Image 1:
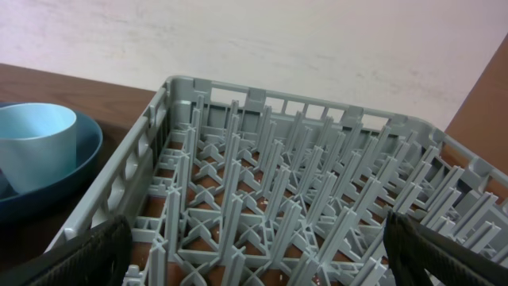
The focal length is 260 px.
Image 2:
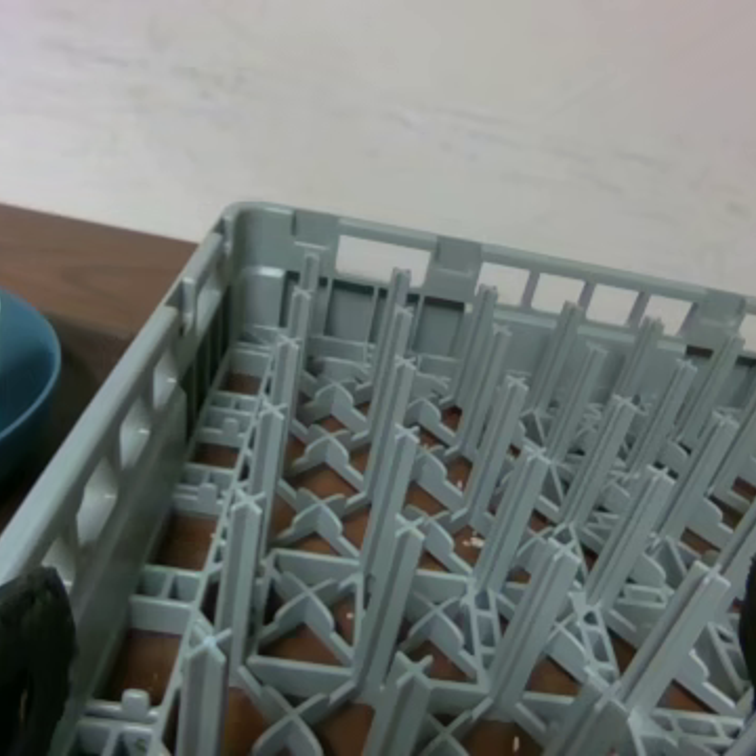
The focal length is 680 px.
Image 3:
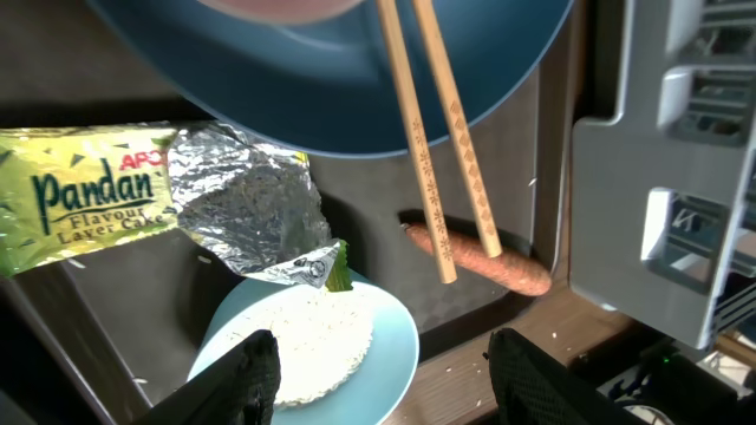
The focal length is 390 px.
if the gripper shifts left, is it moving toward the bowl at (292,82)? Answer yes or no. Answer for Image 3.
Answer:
Yes
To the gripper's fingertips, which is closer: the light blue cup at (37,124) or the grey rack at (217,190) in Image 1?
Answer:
grey rack
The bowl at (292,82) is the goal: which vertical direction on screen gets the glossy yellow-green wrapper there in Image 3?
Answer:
up
